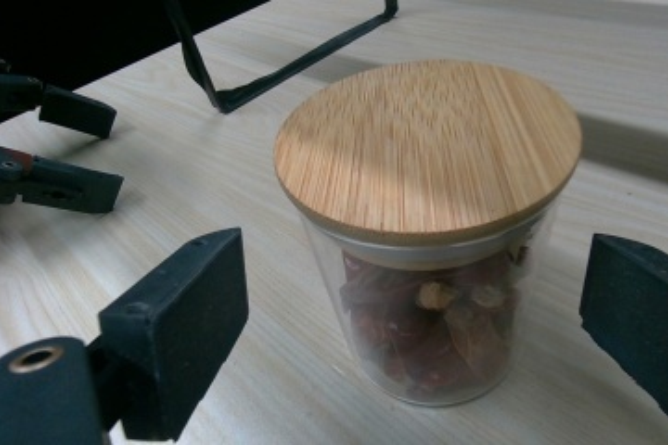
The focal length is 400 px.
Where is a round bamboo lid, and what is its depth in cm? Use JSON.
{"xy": [427, 152], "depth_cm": 8.3}
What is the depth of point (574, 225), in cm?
17.7
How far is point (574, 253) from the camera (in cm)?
16.7
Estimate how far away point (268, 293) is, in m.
0.17
